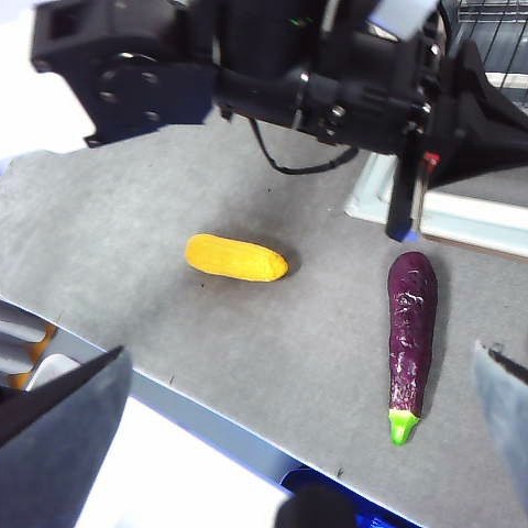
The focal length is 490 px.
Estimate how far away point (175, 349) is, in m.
0.57
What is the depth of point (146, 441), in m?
0.53
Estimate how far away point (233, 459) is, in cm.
48.7
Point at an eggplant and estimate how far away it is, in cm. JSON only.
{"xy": [411, 275], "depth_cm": 44.4}
